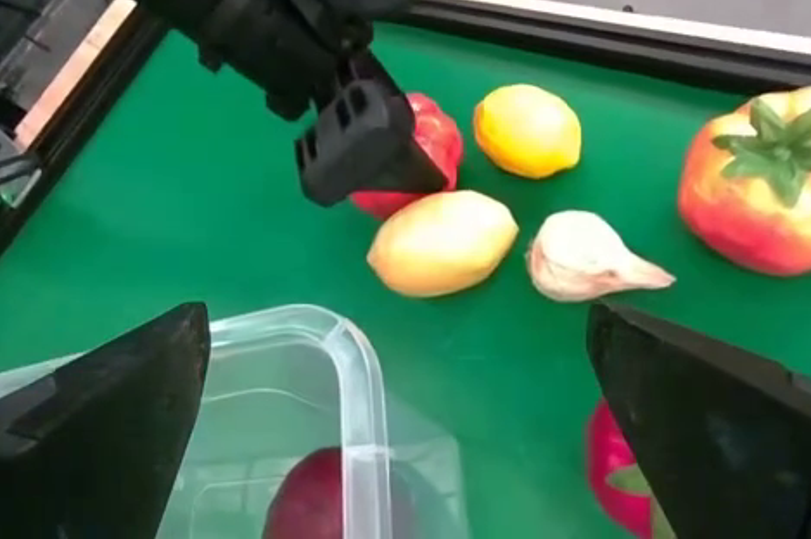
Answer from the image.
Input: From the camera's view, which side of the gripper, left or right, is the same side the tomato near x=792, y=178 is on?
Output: Right.
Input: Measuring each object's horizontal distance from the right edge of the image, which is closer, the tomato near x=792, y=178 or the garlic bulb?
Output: The tomato.
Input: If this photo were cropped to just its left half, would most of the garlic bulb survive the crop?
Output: No.
